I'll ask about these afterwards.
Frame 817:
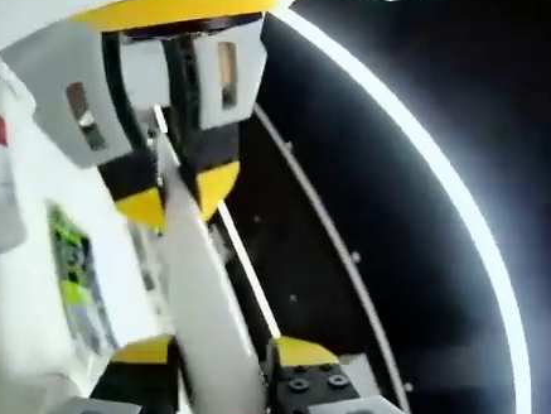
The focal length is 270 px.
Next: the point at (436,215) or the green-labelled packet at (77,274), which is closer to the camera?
the green-labelled packet at (77,274)
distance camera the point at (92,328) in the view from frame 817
0.19 m
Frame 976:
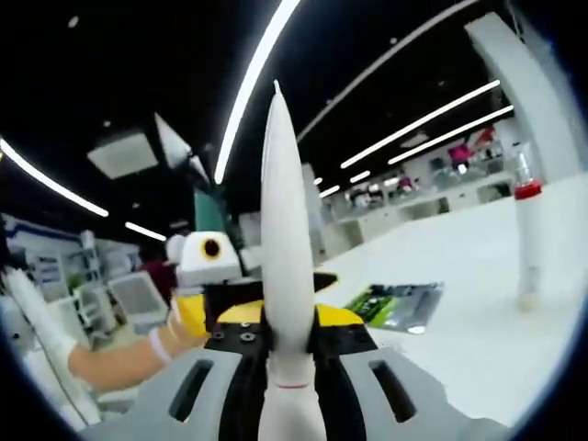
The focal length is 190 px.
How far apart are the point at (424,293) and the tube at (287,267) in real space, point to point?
0.27 m
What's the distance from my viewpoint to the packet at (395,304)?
0.25 m
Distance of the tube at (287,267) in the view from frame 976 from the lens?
0.08 m
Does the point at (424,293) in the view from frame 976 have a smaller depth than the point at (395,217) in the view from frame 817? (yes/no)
yes
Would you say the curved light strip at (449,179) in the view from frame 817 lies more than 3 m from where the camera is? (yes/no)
no
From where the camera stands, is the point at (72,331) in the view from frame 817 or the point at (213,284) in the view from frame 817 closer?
the point at (213,284) in the view from frame 817
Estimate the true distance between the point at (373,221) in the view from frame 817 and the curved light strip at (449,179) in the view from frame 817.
1.09 m
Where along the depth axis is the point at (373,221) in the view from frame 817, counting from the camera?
2.52 m
